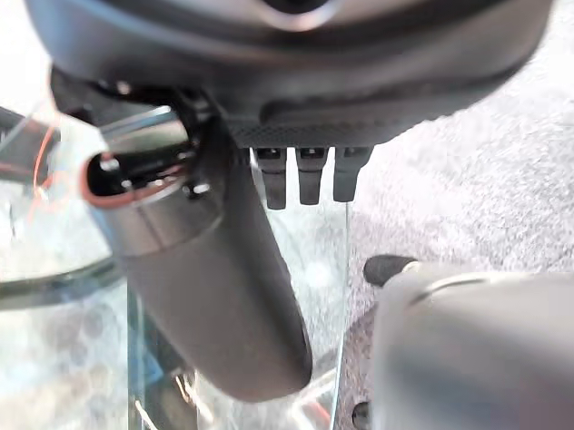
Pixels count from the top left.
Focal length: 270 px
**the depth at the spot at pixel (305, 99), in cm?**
approx. 6 cm

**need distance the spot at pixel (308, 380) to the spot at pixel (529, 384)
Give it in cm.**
approx. 9 cm

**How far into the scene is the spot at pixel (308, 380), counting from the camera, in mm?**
approx. 114 mm

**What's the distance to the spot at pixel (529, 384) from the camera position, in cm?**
approx. 11 cm

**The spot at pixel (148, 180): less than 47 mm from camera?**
no

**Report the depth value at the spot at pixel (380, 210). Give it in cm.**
approx. 61 cm

